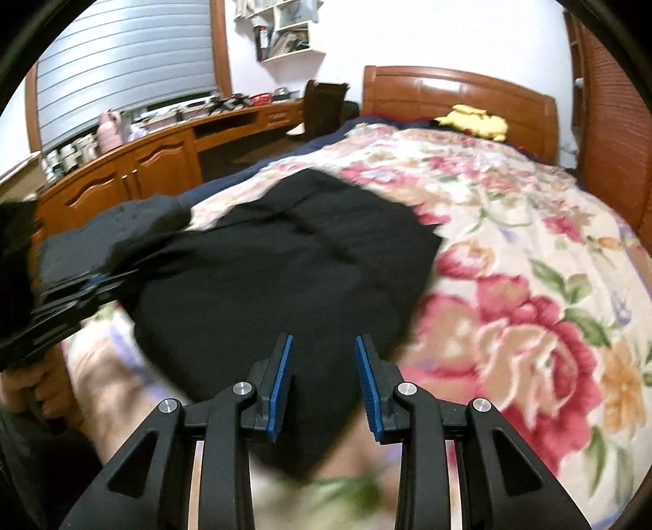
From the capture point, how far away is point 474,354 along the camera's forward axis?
0.192 m

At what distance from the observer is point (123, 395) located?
0.162m

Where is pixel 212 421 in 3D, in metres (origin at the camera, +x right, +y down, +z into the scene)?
(-0.033, 0.042, 0.062)

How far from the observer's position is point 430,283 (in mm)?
271

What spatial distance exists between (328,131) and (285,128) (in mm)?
453

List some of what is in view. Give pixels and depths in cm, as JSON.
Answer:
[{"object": "wooden desk", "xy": [163, 158], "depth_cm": 91.6}]

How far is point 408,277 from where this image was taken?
240 millimetres

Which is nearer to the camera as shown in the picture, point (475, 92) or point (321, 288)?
point (321, 288)

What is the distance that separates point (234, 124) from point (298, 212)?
4.524 ft

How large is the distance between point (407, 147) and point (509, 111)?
918 mm

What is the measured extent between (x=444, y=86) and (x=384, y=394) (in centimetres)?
179.4

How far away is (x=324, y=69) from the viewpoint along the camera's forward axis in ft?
4.912

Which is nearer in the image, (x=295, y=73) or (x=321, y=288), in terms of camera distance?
(x=321, y=288)

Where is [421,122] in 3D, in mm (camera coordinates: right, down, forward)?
(558, -889, 1168)

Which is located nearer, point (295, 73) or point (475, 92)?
point (475, 92)

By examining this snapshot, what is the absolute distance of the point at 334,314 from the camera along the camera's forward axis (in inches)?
7.64

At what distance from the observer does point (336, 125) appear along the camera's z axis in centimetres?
132.9

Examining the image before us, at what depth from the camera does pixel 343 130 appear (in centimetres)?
128.3
